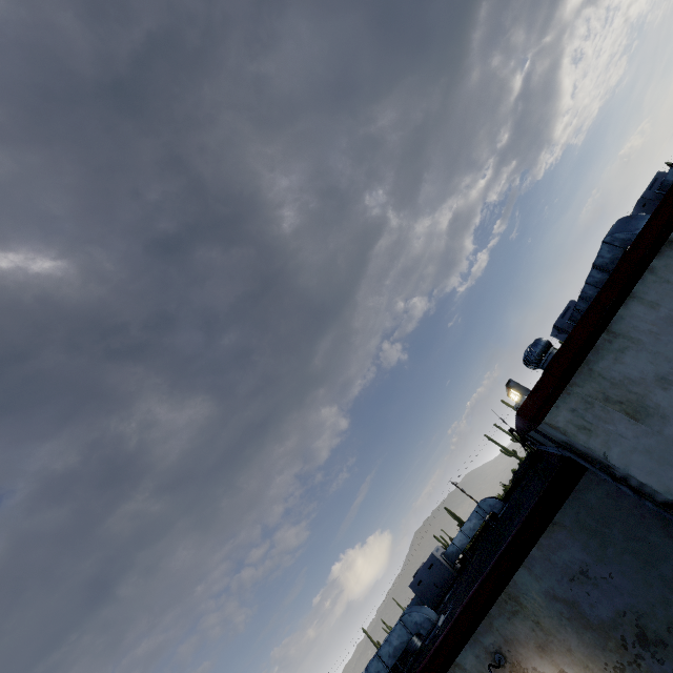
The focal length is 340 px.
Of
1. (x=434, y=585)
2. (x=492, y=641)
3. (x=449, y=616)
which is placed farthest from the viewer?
(x=434, y=585)

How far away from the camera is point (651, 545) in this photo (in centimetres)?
431

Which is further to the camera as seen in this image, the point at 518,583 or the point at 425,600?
the point at 425,600

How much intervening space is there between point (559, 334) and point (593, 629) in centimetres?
942

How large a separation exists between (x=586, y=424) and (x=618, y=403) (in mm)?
387

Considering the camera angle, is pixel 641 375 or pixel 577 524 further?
pixel 577 524

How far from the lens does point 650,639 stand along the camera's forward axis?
410cm

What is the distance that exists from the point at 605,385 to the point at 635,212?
12.0 metres

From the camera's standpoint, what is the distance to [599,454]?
354 cm

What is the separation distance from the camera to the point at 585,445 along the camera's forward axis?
143 inches

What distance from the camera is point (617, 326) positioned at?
148 inches

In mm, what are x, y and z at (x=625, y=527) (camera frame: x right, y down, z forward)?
(3827, 2530, 4461)

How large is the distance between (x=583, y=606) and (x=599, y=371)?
3264 mm

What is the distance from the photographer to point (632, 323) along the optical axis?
3719mm

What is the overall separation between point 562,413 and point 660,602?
111 inches

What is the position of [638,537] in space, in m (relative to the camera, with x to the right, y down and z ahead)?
(3.93, 2.62, 4.38)

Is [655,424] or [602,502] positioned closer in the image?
[655,424]

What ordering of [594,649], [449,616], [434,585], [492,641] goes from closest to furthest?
[594,649] < [492,641] < [449,616] < [434,585]

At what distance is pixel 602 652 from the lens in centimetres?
425

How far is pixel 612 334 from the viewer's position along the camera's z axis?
3.77m

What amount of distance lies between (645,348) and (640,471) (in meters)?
1.27

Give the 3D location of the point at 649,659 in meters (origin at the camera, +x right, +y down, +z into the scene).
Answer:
(3.77, 3.90, 4.06)

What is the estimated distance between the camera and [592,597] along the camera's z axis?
4422 millimetres
